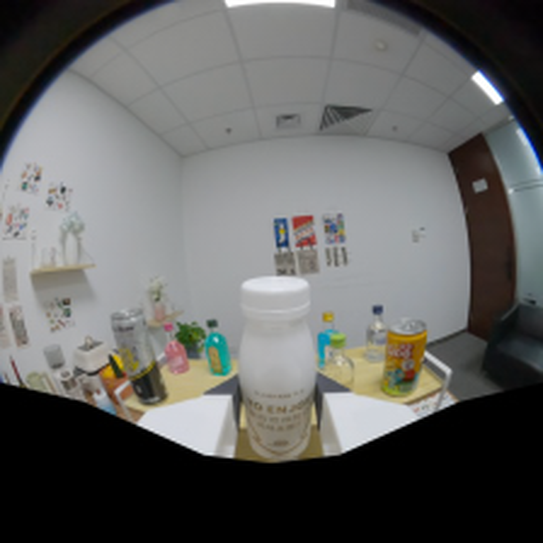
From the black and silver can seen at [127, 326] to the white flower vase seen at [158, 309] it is 1327 millimetres.
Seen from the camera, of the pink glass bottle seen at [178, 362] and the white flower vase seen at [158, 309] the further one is the white flower vase.
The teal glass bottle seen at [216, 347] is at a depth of 331 millimetres.
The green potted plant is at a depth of 1399 millimetres.
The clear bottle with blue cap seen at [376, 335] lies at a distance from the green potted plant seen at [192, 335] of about 1365 millimetres.
